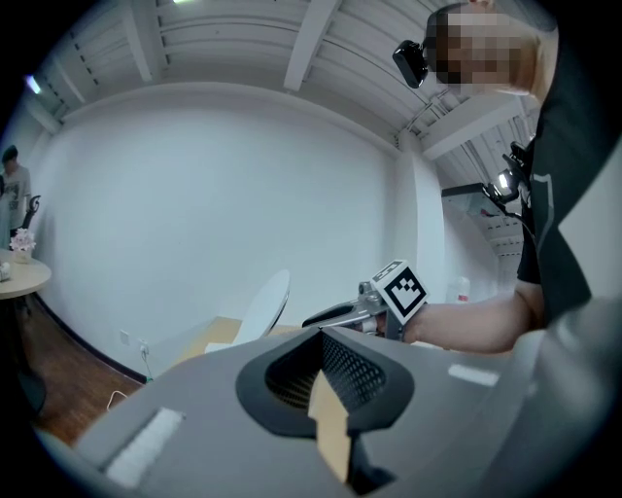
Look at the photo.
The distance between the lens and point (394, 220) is 1.216 m.
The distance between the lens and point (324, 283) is 0.972 m.
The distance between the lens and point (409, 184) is 1.111 m.
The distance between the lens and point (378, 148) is 1.249 m.
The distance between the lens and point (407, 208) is 1.107 m.
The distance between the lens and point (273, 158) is 0.922 m.
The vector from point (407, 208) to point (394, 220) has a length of 0.159 m.
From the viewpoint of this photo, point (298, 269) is 0.928 m away.
